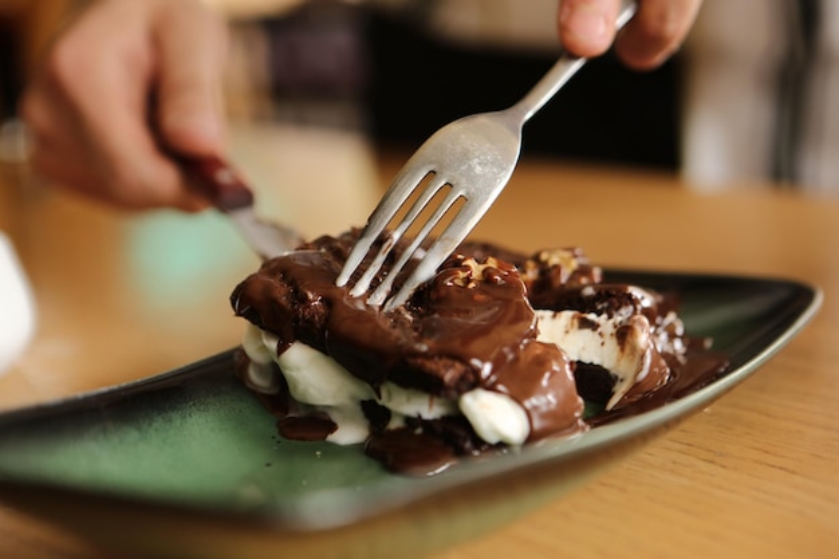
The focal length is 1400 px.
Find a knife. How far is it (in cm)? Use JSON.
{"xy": [239, 205], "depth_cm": 43.4}
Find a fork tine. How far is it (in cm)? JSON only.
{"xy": [382, 216], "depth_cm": 34.8}
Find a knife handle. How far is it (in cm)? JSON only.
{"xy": [217, 181], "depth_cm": 45.0}
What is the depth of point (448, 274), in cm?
33.1
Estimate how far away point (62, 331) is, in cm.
47.4
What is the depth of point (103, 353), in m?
0.45
